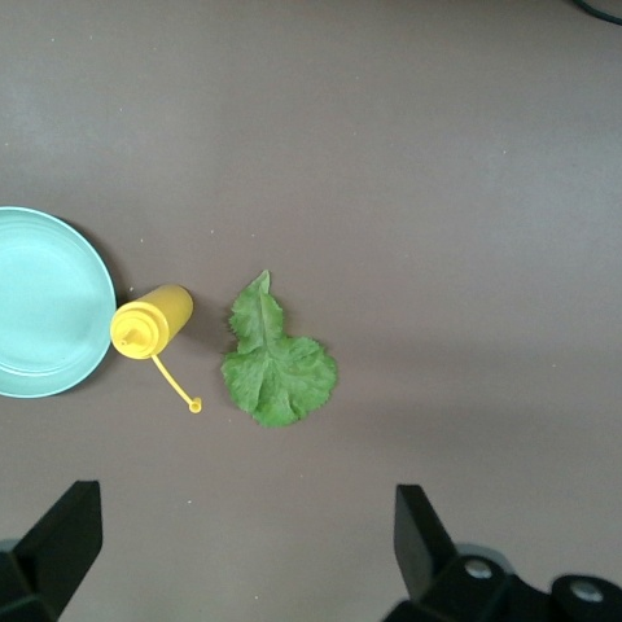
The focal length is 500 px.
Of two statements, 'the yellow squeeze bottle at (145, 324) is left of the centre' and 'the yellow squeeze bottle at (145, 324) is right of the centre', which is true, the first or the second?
The first

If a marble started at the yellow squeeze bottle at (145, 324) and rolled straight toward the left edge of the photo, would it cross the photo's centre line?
No

